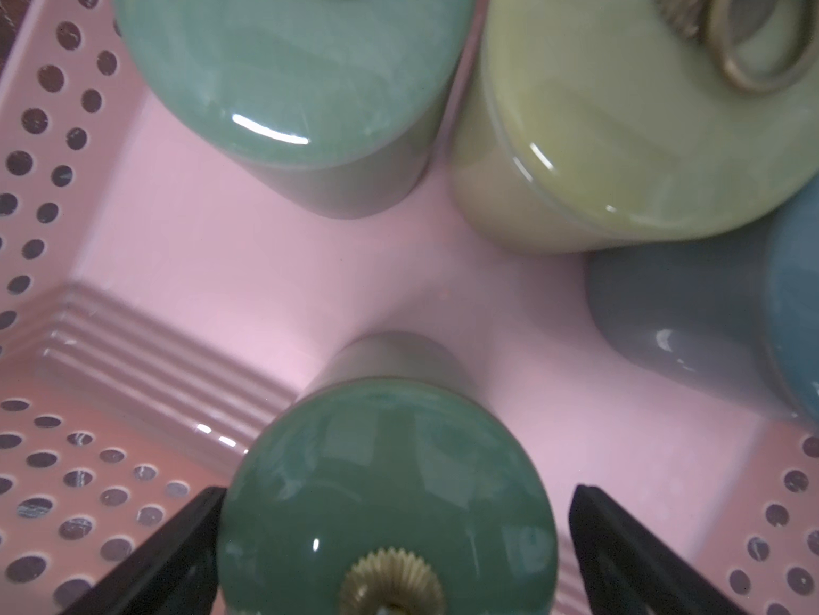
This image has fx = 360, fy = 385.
### Should a rope on the pink basket near 193,294 be pulled rightwards to centre it in the frame?
yes

### If a marble started at the pink basket near 193,294 and rolled straight toward the right edge of the photo, would it cross the photo's centre line?
yes

